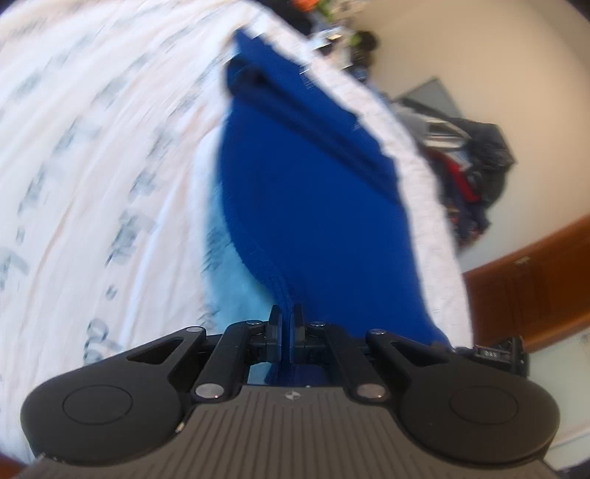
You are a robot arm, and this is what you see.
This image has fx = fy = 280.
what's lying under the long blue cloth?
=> the white printed sheet
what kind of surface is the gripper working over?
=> It's a broad flat surface covered by a pale cloth with a scattered printed pattern.
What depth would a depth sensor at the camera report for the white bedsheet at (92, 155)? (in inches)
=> 5.4 inches
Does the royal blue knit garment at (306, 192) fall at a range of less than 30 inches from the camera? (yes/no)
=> yes
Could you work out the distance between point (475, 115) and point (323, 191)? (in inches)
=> 99.9 inches
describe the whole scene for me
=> A long royal blue cloth item is stretched out on a white printed sheet, with the black gripper at its near end. Blurry clutter sits at the far end. Off to the right there's a pile of dark items, a brown panel and a pale wall.
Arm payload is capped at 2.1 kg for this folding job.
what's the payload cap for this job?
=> 2.1 kg
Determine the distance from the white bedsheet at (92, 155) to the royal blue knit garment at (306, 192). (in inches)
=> 8.6 inches
